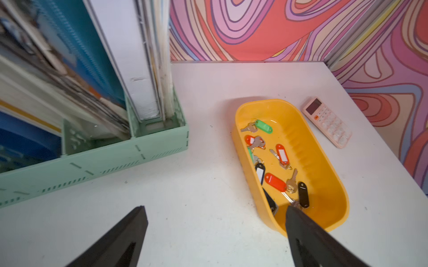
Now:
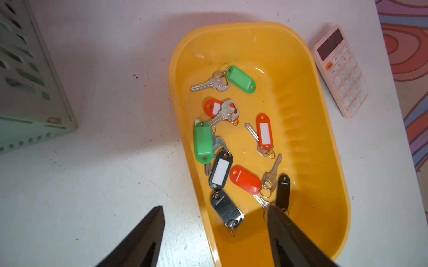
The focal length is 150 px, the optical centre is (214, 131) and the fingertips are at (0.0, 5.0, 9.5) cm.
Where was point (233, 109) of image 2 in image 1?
[261, 141]
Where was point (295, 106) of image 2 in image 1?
[296, 138]
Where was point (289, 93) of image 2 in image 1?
[291, 132]
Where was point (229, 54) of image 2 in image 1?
[256, 114]
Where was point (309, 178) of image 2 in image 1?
[317, 181]
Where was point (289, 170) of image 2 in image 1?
[304, 179]
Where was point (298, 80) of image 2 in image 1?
[295, 123]
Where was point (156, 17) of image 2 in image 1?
[219, 101]
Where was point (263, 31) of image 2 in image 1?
[272, 102]
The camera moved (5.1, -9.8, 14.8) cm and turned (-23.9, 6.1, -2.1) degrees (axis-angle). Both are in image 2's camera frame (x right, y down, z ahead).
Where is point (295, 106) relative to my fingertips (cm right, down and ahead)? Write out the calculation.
In image 1: (296, 138)
Lens distortion: small, but non-square pixels can throw off triangulation
Estimated depth ≈ 20.8 cm
Right of the camera ≈ 11.2 cm
Down from the camera ≈ -3.2 cm
Offset = (right, down, depth) - fingertips = (11.2, -3.2, 20.8) - (0.0, 5.0, 9.5) = (11.2, -8.2, 11.3) cm
Would the fingertips close on that exact spot? no
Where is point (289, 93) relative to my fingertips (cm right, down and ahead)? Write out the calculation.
In image 1: (291, 132)
Lens distortion: small, but non-square pixels can throw off triangulation
Estimated depth ≈ 21.2 cm
Right of the camera ≈ 10.5 cm
Down from the camera ≈ -5.0 cm
Offset = (right, down, depth) - fingertips = (10.5, -5.0, 21.2) - (0.0, 5.0, 9.5) = (10.5, -10.0, 11.7) cm
Would the fingertips close on that exact spot? no
